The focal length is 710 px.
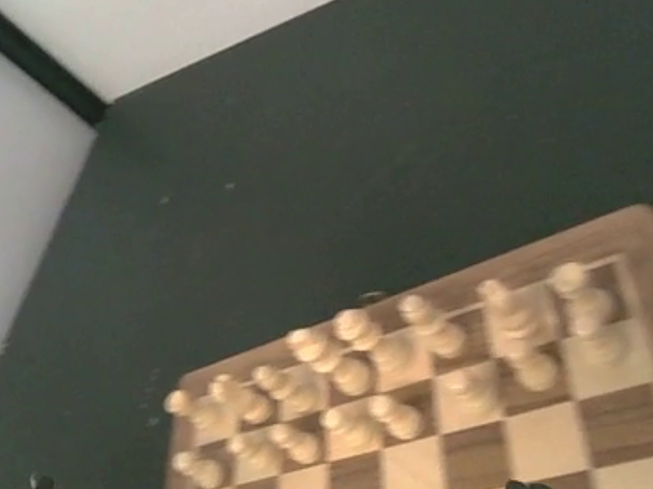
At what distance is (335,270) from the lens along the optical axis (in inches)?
17.97

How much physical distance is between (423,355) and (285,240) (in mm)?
181

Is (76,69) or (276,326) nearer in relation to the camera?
(276,326)

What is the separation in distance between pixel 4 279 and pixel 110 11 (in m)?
0.322

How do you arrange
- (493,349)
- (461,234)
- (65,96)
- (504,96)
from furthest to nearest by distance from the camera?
(65,96) > (504,96) > (461,234) > (493,349)

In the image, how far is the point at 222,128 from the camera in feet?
2.133

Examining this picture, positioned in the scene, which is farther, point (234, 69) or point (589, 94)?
point (234, 69)

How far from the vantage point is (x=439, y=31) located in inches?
20.97

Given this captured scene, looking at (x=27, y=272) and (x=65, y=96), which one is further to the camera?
(x=65, y=96)

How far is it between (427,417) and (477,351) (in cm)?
3.9

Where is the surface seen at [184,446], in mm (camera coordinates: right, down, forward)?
(-86, 122, 412)

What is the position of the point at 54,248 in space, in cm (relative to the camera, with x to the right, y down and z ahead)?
(-28.8, 0.5, 72.5)

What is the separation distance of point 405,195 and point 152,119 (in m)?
0.394

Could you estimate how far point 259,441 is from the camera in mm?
377

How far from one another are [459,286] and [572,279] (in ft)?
0.255

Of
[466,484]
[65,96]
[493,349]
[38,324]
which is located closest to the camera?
[466,484]

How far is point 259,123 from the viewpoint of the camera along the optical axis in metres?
0.614

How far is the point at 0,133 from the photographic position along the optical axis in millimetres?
799

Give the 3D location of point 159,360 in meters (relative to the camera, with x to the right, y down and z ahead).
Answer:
(-0.125, 0.087, 0.515)

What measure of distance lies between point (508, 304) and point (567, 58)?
207 millimetres

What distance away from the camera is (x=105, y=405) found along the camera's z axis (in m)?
0.524

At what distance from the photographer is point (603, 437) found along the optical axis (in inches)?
11.08

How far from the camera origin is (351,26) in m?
0.612
